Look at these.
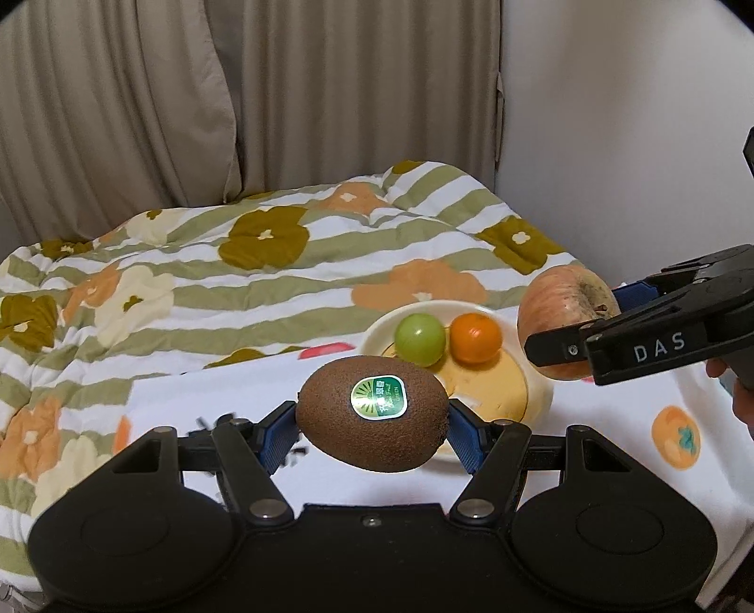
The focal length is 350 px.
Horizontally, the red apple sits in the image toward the right.
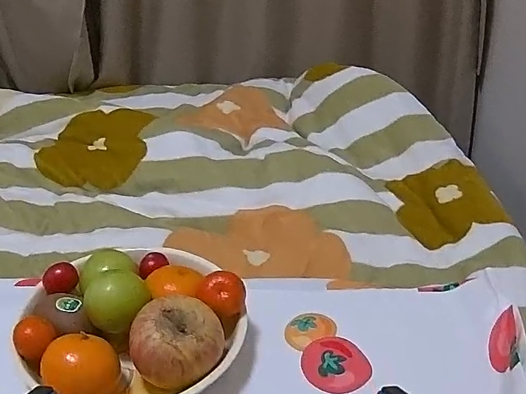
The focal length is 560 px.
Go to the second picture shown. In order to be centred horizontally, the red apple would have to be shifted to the right.
